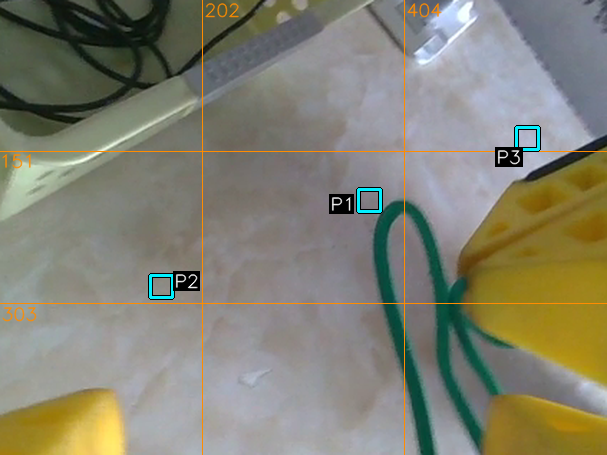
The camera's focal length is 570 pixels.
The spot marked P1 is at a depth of 34.1 cm.
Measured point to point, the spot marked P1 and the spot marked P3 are 20.5 cm apart.
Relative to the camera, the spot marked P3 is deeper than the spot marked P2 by 22.1 cm.
